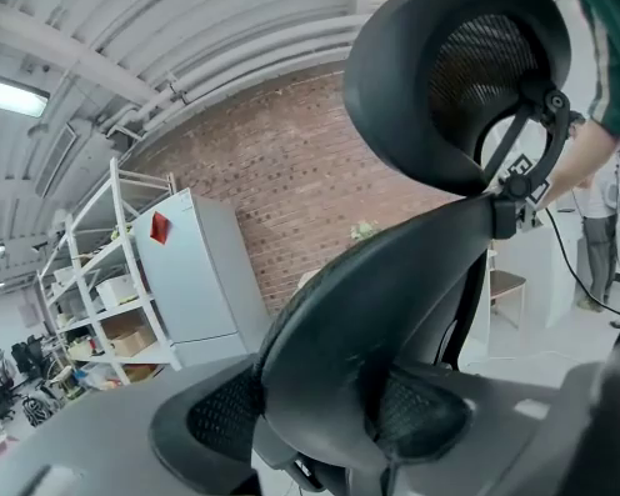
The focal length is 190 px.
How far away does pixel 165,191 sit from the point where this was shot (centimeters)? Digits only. 150.1
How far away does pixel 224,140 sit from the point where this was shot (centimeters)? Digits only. 150.6
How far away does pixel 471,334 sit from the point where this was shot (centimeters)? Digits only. 101.9
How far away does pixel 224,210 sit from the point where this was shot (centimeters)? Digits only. 130.8
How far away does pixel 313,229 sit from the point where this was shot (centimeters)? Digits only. 150.5
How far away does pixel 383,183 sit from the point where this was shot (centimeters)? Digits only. 141.6
